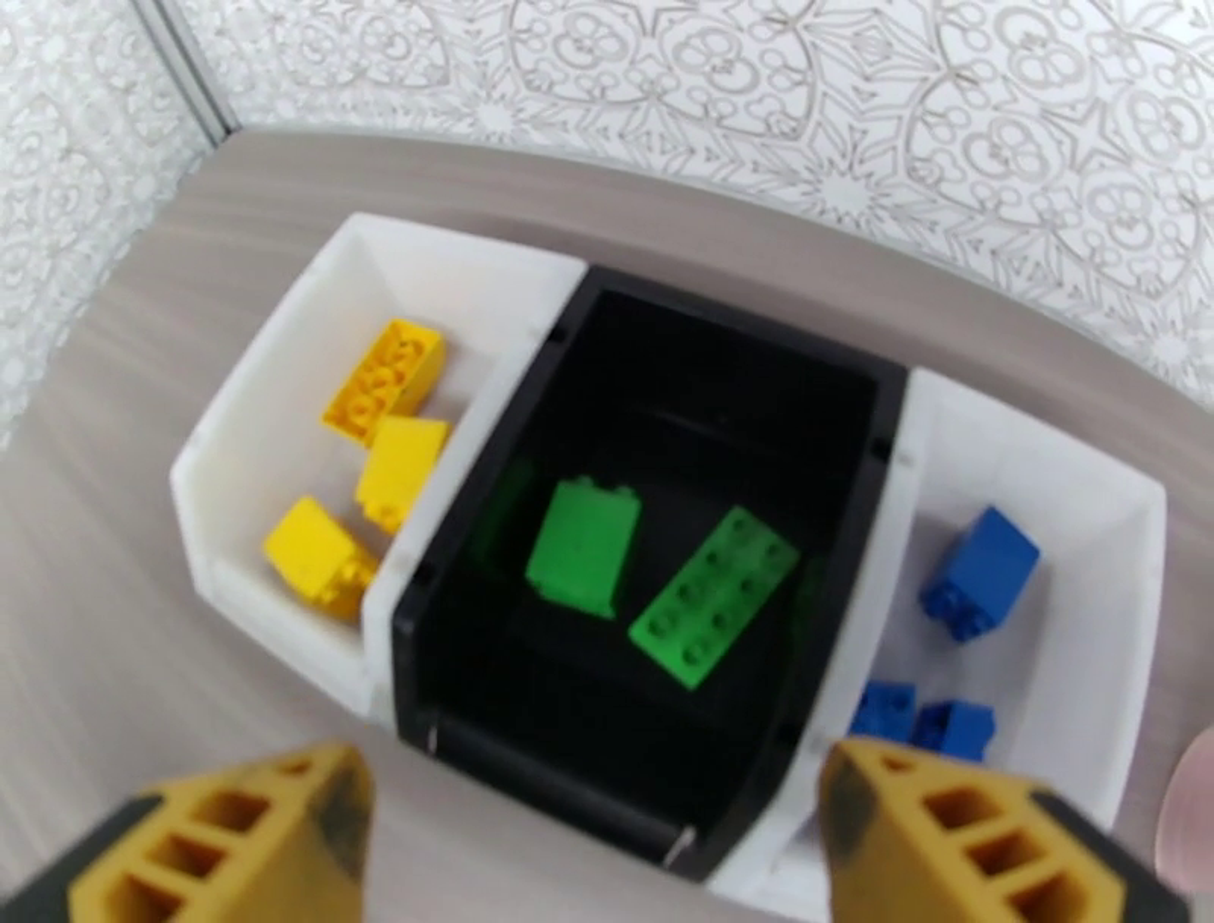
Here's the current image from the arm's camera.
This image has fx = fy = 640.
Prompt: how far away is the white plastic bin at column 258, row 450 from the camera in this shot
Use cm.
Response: 24.4 centimeters

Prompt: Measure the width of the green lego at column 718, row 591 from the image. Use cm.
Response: 3.1 centimeters

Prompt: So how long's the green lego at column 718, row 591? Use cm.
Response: 6.4 centimeters

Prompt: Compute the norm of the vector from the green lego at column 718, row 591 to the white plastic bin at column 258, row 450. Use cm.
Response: 19.8 centimeters

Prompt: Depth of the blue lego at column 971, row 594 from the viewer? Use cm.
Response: 19.9 centimeters

